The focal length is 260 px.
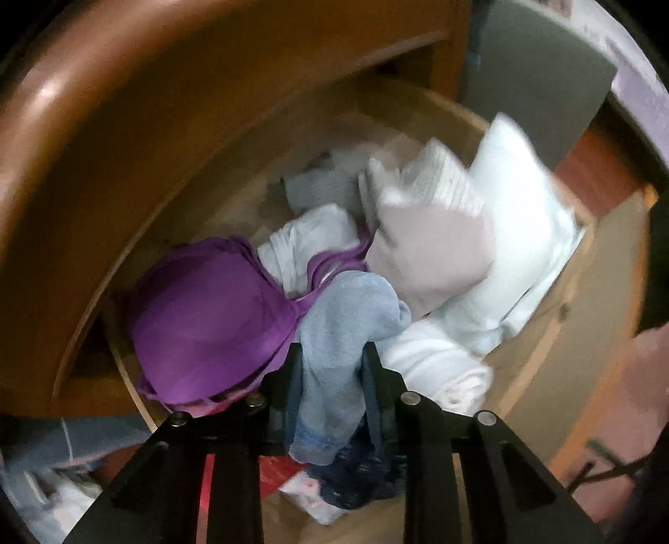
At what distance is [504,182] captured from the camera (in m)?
0.13

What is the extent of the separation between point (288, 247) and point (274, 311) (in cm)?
4.8

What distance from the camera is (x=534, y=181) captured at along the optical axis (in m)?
0.12

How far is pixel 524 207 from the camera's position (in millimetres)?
123

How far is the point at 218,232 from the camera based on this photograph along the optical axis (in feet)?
0.72

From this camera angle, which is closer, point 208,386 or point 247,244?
point 208,386

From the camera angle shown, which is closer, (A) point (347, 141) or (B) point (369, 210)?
(B) point (369, 210)

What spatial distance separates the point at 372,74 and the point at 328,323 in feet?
0.80

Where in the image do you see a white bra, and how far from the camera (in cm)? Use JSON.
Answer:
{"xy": [523, 251], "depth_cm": 12.6}

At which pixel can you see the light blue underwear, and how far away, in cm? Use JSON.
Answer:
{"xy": [351, 318], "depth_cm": 11.6}

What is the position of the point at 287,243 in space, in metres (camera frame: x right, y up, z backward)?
(-0.032, 0.029, -0.181)

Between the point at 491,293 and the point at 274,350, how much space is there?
13.7cm

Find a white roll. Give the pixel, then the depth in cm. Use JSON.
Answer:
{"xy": [443, 368], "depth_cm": 12.2}

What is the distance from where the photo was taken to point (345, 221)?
182mm

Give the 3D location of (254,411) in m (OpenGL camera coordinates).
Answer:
(-0.025, -0.040, -0.071)

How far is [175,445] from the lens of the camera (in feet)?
0.17

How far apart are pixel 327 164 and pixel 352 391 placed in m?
0.17

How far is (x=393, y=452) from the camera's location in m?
0.06

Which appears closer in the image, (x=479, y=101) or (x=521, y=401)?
(x=521, y=401)

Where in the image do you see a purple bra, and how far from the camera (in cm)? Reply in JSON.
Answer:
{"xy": [209, 318], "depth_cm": 15.4}

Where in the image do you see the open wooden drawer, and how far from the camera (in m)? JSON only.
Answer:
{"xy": [540, 347], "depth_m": 0.124}

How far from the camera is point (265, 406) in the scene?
7.4 cm
